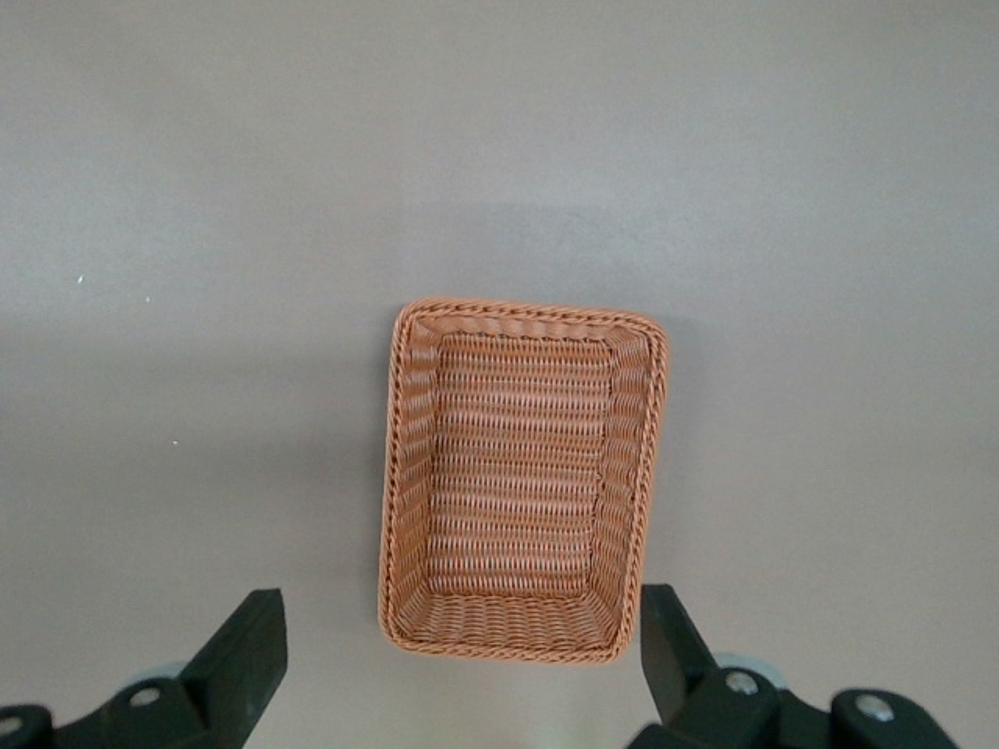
the basket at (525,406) depth along approach from fingertips	17 inches
L/R of the basket w.r.t. gripper	Right
